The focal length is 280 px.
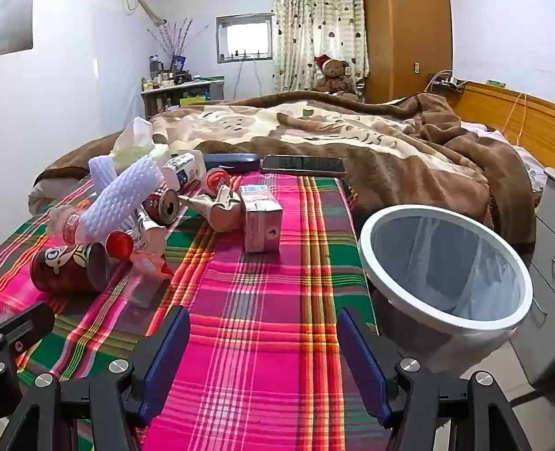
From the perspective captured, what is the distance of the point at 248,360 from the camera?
0.182 meters

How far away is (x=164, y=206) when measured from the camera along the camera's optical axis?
33.6cm

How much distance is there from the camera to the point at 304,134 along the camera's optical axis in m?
1.017

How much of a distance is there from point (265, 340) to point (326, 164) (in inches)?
15.53

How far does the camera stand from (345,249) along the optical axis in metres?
0.297

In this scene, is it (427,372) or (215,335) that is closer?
(427,372)

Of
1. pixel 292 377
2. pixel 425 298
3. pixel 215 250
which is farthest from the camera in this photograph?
pixel 425 298

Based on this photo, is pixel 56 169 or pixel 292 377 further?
pixel 56 169

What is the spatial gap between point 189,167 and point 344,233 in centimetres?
27.3

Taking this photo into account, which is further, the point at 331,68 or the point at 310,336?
the point at 331,68

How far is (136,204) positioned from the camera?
27.0 cm

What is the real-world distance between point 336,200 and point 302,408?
30.2 cm

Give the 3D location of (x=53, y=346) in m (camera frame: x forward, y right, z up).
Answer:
(0.168, -0.201, -0.107)

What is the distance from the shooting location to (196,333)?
0.201 metres

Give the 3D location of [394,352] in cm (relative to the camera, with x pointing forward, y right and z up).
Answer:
(7.9, 4.0, -4.2)

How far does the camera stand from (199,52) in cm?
236.5

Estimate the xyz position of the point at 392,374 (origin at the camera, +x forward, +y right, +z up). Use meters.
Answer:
(0.068, 0.035, -0.044)

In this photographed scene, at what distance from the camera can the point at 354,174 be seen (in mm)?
699

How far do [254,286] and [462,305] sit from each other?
337 mm

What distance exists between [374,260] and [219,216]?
0.174 m

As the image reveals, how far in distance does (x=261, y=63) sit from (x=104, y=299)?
2799mm

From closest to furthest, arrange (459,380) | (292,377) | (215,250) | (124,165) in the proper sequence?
(459,380)
(292,377)
(215,250)
(124,165)

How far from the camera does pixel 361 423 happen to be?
0.136 metres
